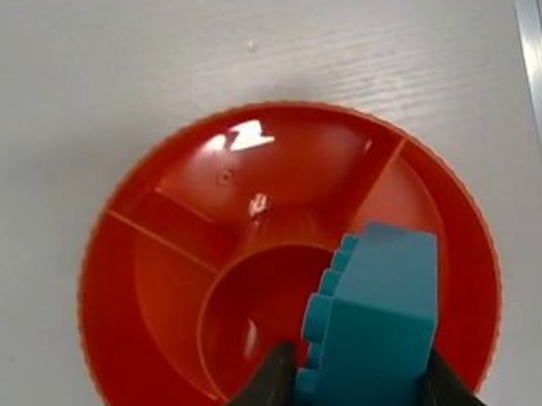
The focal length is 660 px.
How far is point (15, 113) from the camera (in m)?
0.29
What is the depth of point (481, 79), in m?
0.31
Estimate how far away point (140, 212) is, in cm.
23.7
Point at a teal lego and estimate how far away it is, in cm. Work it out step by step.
Location: (371, 320)
Edge pixels: (304, 327), (427, 354)
Size in the image = √((427 - 304)² + (354 - 327)²) = 126 px
Real size ≈ 2.5 cm
Depth = focal length × real size / size in the image = 660 × 2.5 / 126 = 13.1 cm
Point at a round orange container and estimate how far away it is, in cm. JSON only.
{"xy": [271, 195], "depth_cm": 29.1}
